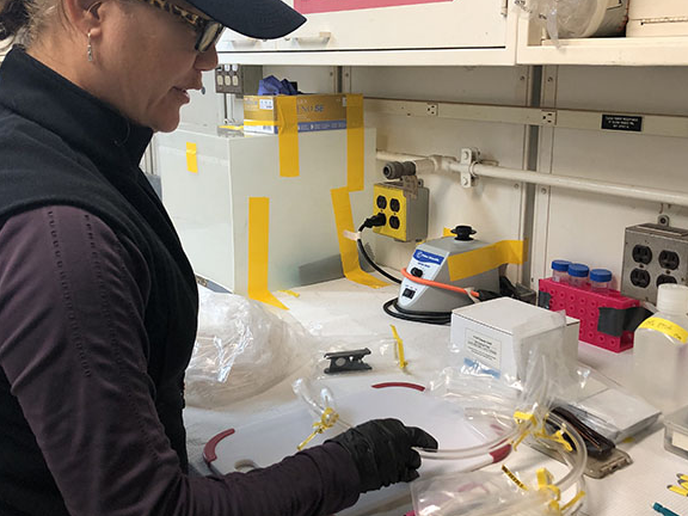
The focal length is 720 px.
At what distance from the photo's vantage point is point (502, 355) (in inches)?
45.8

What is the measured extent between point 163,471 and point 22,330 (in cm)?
18

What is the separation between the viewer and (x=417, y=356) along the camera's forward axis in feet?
4.56

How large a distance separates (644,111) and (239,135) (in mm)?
922

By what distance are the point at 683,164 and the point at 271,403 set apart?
872mm

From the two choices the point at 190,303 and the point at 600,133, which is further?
the point at 600,133

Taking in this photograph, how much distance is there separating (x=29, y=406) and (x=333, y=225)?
1.34m

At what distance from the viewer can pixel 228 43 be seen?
1.84m

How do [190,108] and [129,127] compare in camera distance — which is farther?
[190,108]

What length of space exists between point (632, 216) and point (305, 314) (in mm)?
727

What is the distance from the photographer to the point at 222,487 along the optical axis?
2.41ft

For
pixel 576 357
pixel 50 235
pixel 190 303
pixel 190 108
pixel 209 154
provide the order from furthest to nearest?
pixel 190 108 > pixel 209 154 > pixel 576 357 > pixel 190 303 > pixel 50 235

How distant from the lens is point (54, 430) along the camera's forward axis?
1.97ft

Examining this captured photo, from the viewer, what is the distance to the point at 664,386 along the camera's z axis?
1.18m

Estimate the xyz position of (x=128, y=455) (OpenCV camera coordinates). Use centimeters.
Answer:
(-18, 17, 61)

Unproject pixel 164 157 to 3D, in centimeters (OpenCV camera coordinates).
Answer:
(-49, -27, 195)

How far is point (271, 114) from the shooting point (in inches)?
69.3

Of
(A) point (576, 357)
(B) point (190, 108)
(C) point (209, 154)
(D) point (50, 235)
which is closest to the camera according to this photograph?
(D) point (50, 235)

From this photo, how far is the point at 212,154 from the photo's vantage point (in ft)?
5.75

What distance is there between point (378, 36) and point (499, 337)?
64cm

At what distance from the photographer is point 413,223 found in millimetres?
1868

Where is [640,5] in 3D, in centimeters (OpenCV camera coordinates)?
(45, -38, 109)

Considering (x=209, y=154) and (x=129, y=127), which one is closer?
(x=129, y=127)
